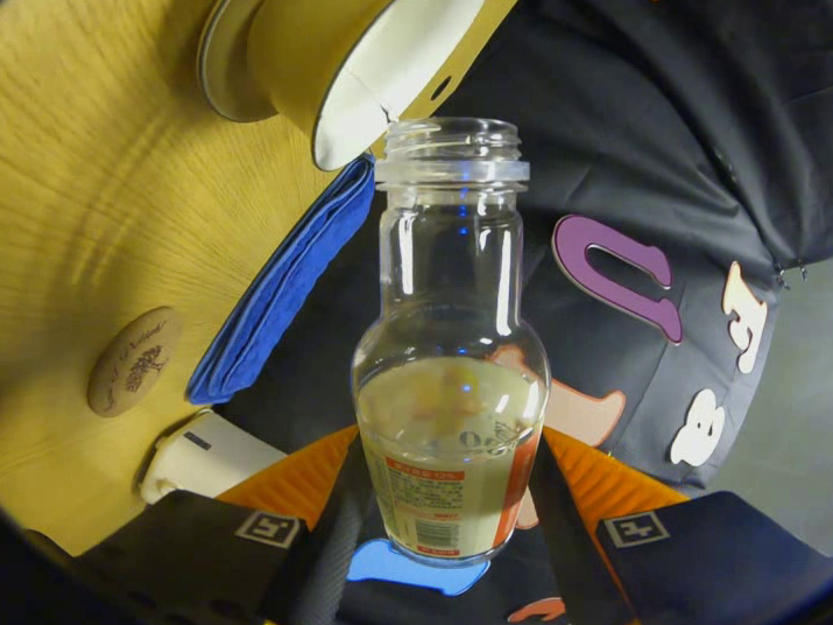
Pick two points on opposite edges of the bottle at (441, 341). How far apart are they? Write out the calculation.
Physical size ≈ 5.1 cm
Edges: (355, 351), (534, 332)
Size in the image = √((534 - 355)² + (351 - 332)²) = 180 px
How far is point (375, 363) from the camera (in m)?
0.095
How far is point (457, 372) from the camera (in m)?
0.089
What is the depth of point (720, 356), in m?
0.798
